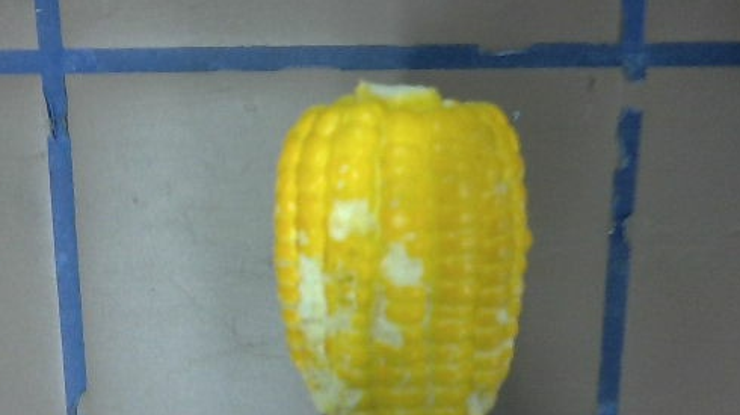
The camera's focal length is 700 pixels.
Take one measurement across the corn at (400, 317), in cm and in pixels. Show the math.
Actual span ~ 4.3 cm
Edge pixels: (283, 311), (517, 324)
Span in pixels = sqrt((517 - 283)**2 + (324 - 311)**2) = 234 px
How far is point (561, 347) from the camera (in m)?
0.312
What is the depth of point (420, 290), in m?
0.118
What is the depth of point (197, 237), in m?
0.304
